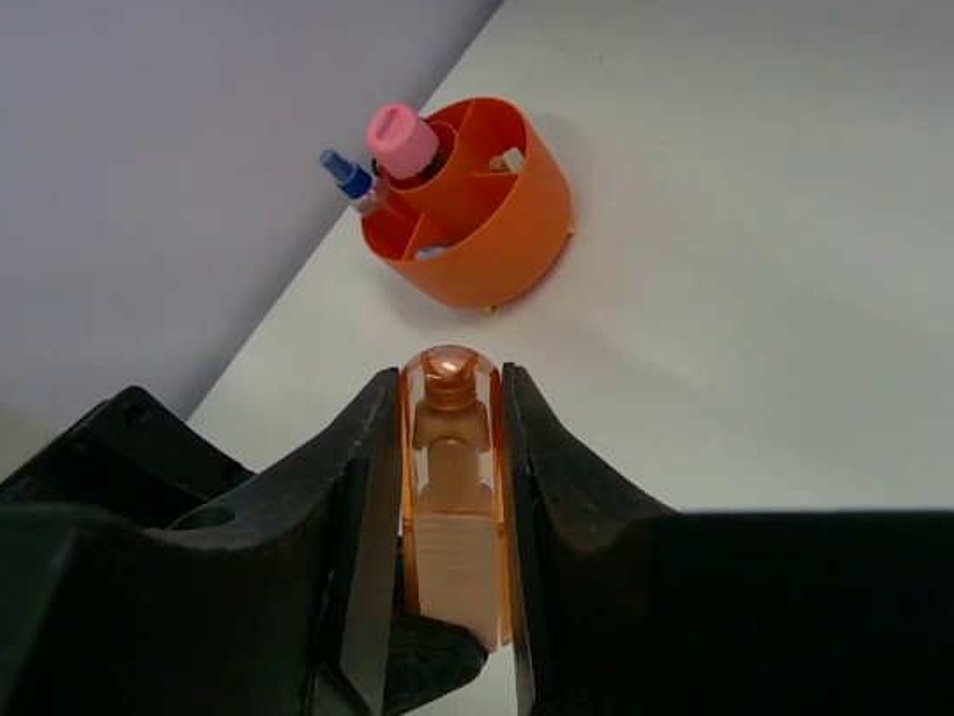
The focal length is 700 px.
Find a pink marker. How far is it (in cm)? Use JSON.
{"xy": [401, 142], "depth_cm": 45.6}
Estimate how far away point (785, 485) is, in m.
0.372
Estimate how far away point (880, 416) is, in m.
0.363
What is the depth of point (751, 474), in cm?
38.4
